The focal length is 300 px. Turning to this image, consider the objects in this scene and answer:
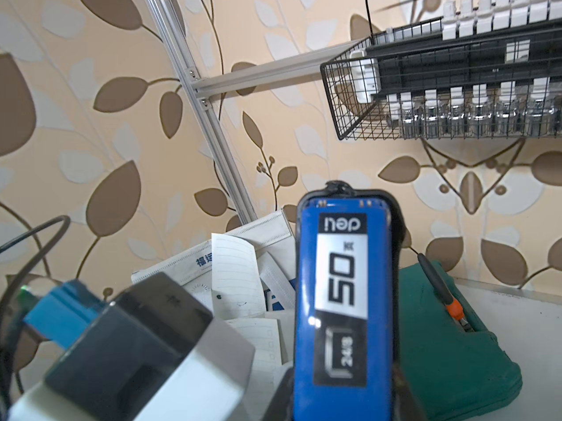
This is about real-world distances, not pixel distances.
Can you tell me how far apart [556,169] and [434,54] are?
0.28 m

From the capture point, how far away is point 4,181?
565mm

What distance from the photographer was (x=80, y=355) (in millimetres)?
105

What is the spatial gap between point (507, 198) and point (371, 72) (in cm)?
31.3

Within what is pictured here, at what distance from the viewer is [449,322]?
0.40 m

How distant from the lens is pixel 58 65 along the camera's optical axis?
0.60 m

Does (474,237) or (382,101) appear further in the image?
(474,237)

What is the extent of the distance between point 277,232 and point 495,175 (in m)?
0.35

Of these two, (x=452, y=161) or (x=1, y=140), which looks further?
(x=1, y=140)

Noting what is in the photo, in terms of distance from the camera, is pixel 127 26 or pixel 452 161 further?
pixel 127 26

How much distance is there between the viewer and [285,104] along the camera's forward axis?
62.7cm

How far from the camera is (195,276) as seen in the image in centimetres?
39.6

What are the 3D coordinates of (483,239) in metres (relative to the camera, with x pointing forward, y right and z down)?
(0.478, 0.366, 0.049)

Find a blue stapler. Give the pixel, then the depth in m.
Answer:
(342,323), 0.069 m

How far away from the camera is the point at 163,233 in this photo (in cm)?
75.2

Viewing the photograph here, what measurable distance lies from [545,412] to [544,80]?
0.37 m

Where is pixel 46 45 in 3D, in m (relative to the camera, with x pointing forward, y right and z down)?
(0.588, -0.384, -0.259)

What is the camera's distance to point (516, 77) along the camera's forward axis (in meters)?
0.23

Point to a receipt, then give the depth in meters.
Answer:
[235, 278], 0.390 meters
